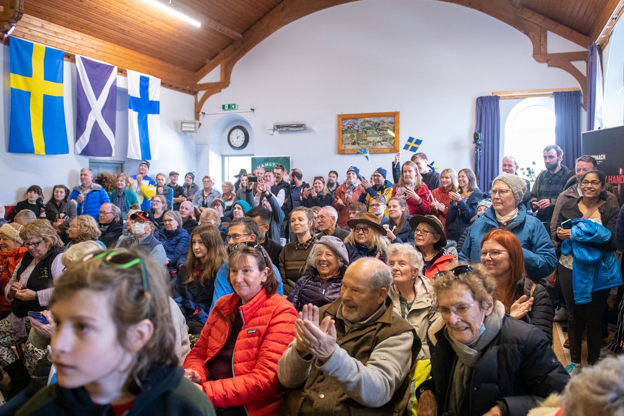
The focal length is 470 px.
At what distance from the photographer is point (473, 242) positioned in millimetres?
2994

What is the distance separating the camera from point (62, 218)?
22.0 ft

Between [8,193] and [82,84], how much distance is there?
2.16 m

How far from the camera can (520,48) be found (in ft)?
27.7

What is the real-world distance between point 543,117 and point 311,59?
15.6ft

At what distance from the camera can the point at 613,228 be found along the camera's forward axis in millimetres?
3114

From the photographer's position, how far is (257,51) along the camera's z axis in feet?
33.8

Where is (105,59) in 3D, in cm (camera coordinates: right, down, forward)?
(-377, -270, 854)

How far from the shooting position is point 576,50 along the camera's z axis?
7991mm

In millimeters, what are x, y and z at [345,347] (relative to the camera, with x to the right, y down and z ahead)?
(130, 540, 1821)

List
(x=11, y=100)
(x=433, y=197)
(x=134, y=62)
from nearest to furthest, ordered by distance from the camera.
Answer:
(x=433, y=197)
(x=11, y=100)
(x=134, y=62)

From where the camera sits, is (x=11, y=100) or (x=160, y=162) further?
(x=160, y=162)

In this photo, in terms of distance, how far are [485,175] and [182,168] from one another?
6413 mm

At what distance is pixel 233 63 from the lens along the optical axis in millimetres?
10550

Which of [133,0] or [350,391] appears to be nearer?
[350,391]

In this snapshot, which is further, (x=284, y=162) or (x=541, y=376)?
(x=284, y=162)

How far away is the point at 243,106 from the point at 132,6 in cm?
308

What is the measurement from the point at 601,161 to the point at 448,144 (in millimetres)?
4523

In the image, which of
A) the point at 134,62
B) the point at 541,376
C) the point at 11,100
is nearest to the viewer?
the point at 541,376

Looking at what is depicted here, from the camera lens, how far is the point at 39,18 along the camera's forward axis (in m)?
7.39

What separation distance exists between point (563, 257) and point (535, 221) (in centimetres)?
69

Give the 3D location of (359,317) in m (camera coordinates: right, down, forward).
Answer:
(0.19, 0.44, 1.87)

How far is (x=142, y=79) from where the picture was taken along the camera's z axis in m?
9.16
